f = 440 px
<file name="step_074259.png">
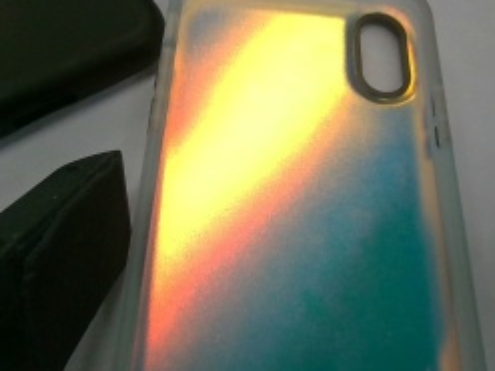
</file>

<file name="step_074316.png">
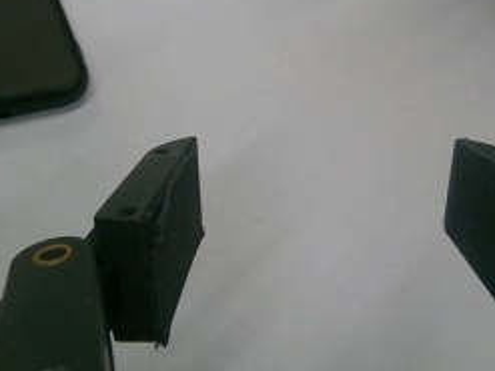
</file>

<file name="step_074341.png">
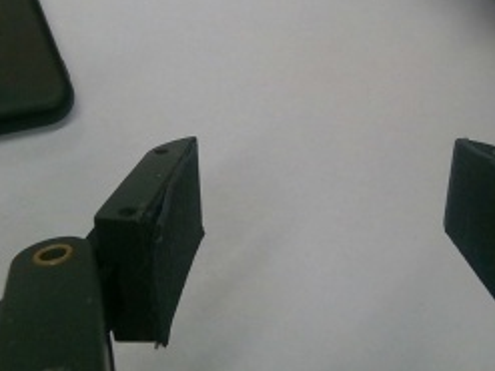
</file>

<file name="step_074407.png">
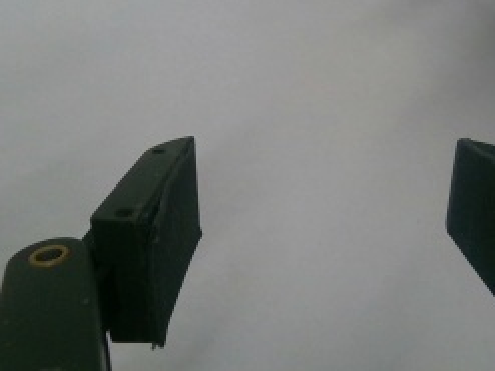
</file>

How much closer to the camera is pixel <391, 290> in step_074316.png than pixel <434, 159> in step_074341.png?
48mm.

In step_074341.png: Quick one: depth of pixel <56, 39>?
Roughly 190mm.

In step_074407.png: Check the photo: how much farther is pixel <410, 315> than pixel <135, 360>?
Roughly 34mm.

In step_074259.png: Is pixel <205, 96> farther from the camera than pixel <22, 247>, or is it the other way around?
Pixel <205, 96>.

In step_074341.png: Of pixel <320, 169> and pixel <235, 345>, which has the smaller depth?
Pixel <235, 345>.

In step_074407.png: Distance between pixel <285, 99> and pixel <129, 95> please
Roughly 74mm.

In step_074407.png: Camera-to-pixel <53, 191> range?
Roughly 164mm.

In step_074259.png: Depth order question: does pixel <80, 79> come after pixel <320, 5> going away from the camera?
Nope.

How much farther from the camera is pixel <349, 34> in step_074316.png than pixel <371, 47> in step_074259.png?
105mm.

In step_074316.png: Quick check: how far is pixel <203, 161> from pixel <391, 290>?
Roughly 91mm.

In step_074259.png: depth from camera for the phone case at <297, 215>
Roughly 104mm.

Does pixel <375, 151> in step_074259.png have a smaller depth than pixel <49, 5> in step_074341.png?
Yep.

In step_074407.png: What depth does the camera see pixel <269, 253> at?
Roughly 177mm.

